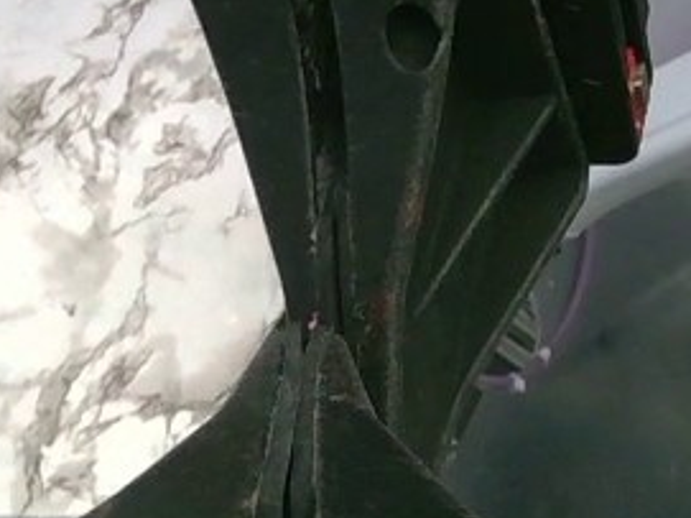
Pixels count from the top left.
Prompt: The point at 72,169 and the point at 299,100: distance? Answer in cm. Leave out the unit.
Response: 50.1

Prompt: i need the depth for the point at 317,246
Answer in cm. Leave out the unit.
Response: 15.2

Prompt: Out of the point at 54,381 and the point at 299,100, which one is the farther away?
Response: point at 54,381

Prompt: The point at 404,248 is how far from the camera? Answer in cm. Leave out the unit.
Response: 14.7

